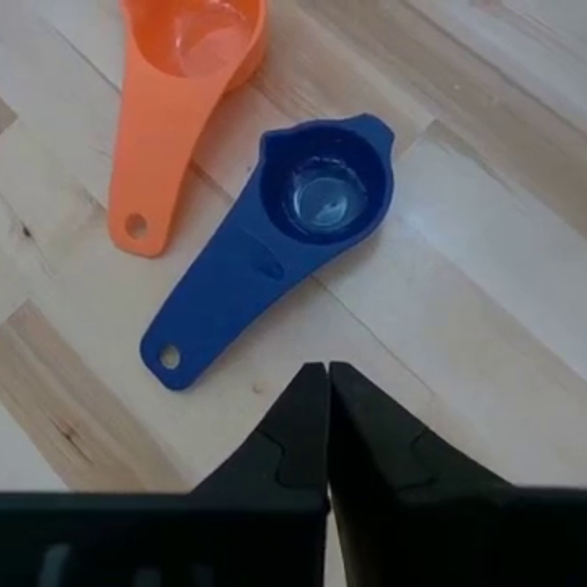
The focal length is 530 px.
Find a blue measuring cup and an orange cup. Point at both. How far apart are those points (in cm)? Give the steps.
Blue measuring cup: at (310, 206), depth ≈ 22.3 cm
Orange cup: at (194, 43), depth ≈ 22.3 cm
Difference across the image ≈ 8.4 cm
Depth difference = 22.3 − 22.3 = 0.0 cm
Straight-line distance = √(difference across the image² + depth difference²) = √(8.4² + 0.0²) = 8.4 cm
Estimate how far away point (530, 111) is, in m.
0.22
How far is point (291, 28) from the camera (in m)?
0.24
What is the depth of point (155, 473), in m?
0.21
